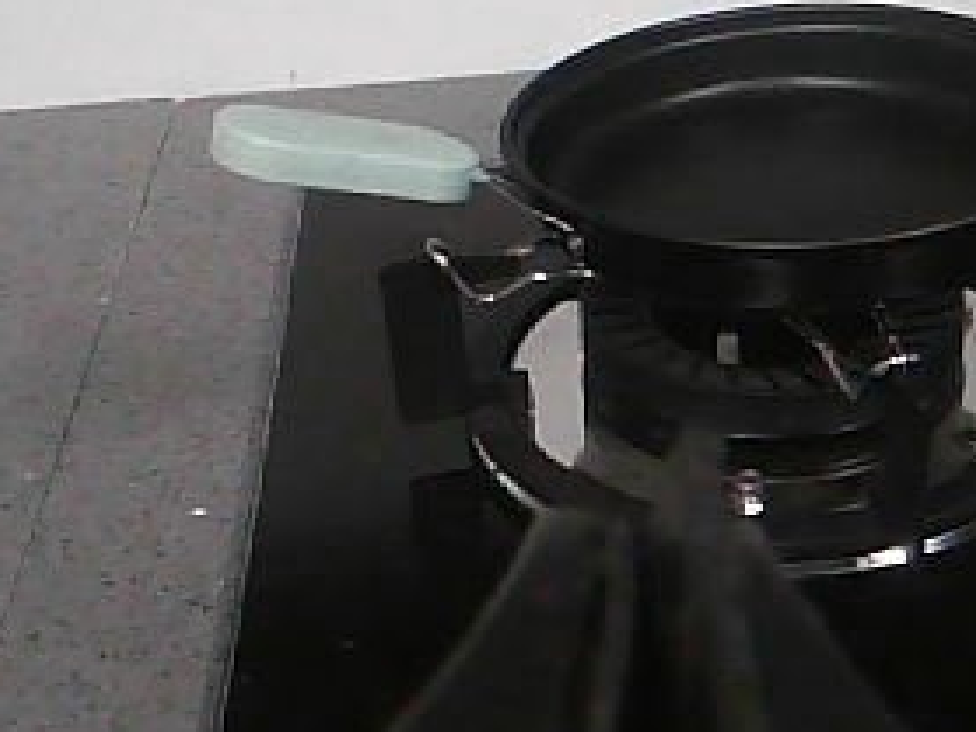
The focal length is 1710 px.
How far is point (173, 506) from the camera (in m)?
0.478
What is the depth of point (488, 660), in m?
0.097
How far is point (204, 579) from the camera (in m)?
0.449
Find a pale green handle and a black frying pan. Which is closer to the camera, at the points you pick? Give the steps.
Pale green handle: pixel (306, 148), depth ~ 40.2 cm
Black frying pan: pixel (767, 155), depth ~ 51.7 cm
Depths: 40.2 < 51.7
Answer: pale green handle
